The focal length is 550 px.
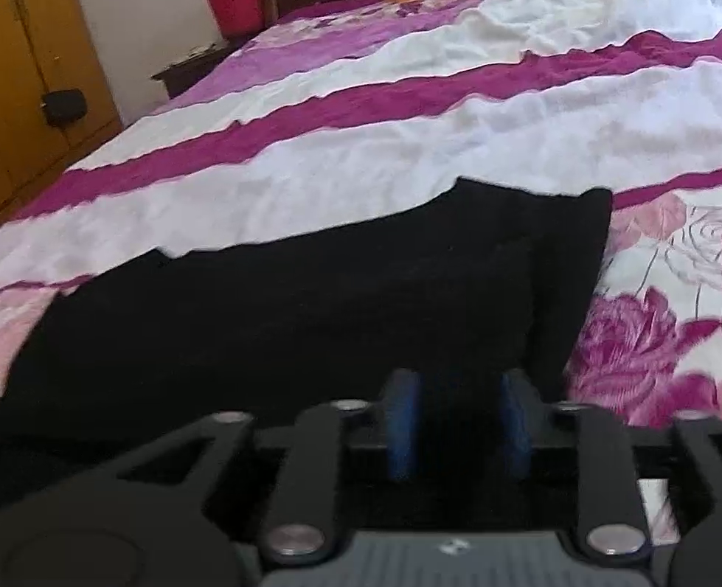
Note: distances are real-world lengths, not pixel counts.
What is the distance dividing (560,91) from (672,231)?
21.6cm

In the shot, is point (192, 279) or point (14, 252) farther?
point (14, 252)

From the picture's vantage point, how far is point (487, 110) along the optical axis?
44.2 cm

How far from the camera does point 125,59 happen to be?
2.410m

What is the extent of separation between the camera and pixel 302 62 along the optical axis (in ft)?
3.627

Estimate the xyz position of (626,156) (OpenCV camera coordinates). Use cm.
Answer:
(17.2, -8.9, 31.9)

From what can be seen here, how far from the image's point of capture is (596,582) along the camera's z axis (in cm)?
4.8

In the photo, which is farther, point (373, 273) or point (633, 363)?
point (373, 273)

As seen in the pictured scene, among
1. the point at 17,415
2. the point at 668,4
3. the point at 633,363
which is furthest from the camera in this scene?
the point at 668,4

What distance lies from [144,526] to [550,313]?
0.205 meters

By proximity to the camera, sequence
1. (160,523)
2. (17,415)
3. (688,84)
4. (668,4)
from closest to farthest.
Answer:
1. (160,523)
2. (17,415)
3. (688,84)
4. (668,4)

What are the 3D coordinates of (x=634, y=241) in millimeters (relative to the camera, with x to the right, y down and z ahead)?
(143, -26, 261)

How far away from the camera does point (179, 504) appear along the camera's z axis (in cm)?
6.6

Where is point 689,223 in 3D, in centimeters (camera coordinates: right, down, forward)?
(17.5, -3.6, 25.3)

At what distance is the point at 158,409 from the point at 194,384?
0.024 m

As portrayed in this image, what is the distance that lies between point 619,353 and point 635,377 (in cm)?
1.6

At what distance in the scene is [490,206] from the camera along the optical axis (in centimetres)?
32.1

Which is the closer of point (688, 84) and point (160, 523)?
point (160, 523)

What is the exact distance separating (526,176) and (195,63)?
6.237 ft

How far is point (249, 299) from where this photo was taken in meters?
0.339

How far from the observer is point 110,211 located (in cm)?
60.4

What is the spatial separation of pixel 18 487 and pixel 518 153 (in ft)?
1.329

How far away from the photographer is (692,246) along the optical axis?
0.239 m
